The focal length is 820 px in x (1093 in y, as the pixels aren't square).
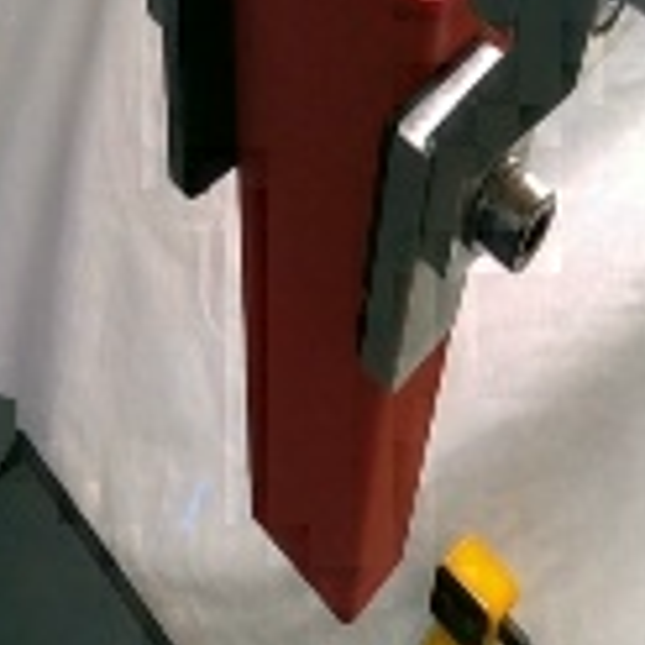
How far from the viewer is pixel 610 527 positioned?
0.541 metres

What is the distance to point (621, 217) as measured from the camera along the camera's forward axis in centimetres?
59.3

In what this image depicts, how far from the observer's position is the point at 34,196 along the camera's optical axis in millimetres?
812

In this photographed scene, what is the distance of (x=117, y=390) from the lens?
0.719 metres

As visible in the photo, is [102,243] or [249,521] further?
[102,243]

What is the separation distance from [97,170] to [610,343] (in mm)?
482

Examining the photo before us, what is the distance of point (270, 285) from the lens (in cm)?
16.5

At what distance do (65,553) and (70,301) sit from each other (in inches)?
8.91

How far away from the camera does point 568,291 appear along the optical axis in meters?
0.588

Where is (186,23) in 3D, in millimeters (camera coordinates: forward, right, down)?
(133, -22, -36)

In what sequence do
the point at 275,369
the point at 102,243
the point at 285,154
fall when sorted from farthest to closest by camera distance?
the point at 102,243 > the point at 275,369 > the point at 285,154

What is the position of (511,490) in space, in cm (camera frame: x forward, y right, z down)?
(56.7, 12.7, 8.6)

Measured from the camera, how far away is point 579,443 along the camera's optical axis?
55.8 centimetres

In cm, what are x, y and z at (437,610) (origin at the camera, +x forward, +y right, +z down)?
(52.0, 7.3, 13.7)

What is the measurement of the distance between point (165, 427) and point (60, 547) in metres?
0.131

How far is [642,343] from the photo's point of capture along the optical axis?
22.00 inches

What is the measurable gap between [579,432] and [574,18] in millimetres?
495

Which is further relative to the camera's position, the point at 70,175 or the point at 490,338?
the point at 70,175

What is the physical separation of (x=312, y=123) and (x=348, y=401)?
0.155 ft

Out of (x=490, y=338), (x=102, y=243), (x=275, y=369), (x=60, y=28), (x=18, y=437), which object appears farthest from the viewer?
(x=60, y=28)

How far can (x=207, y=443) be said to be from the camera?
2.218 feet

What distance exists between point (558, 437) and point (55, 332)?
0.455 m
